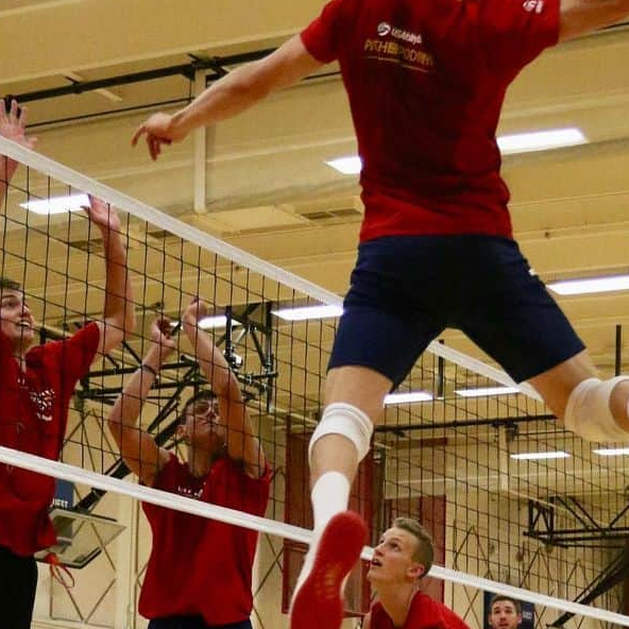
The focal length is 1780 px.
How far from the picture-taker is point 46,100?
14610 millimetres

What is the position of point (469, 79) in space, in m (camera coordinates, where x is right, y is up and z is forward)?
(0.37, 0.56, 4.20)

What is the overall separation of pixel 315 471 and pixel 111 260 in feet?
8.49

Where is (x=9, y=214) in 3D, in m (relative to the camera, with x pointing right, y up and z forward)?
(-2.53, 0.83, 14.81)

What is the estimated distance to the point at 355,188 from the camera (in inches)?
537

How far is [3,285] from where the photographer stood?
6770 mm

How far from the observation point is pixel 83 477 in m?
6.41

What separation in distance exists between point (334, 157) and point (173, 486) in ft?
20.2

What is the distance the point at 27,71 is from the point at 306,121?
2095mm

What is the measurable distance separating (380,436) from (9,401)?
759 inches

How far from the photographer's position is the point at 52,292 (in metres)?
19.1

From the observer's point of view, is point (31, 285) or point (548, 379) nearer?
point (548, 379)

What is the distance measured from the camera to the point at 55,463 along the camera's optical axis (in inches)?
244

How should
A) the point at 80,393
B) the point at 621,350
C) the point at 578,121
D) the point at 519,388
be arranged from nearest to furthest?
the point at 519,388, the point at 578,121, the point at 80,393, the point at 621,350

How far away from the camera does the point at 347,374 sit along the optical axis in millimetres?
4254

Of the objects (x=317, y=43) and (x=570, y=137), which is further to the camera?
(x=570, y=137)

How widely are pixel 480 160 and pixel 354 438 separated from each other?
73 cm

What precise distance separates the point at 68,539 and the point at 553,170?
777cm

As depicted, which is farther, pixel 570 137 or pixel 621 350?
pixel 621 350

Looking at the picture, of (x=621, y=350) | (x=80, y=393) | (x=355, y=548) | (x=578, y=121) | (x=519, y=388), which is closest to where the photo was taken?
(x=355, y=548)

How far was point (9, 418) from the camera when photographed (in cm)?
647

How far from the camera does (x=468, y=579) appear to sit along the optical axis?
8.20 metres

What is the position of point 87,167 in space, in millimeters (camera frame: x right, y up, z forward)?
(-1832, 1189, 14388)
